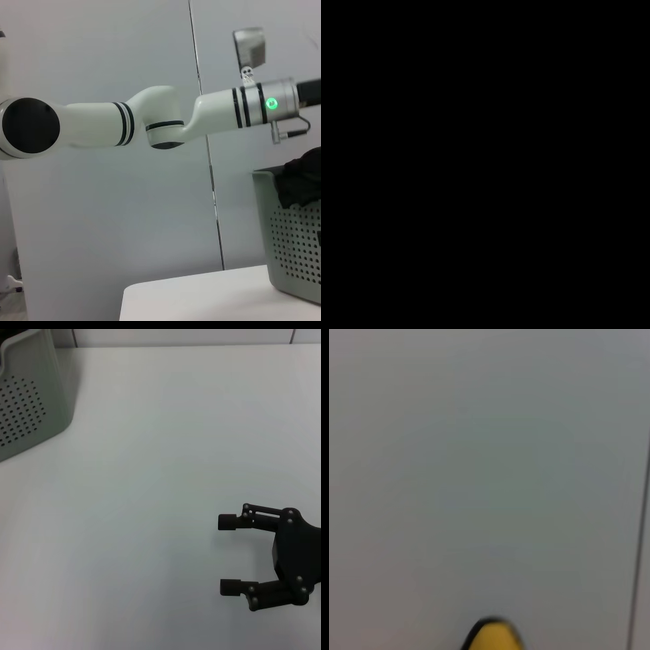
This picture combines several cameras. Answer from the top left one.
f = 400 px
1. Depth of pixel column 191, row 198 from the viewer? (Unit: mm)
848
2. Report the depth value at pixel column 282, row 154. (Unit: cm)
85.2
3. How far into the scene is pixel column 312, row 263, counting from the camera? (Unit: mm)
582
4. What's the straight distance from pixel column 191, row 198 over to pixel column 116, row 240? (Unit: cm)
17.9
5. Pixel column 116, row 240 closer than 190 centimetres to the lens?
Yes
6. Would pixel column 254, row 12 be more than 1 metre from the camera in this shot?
No
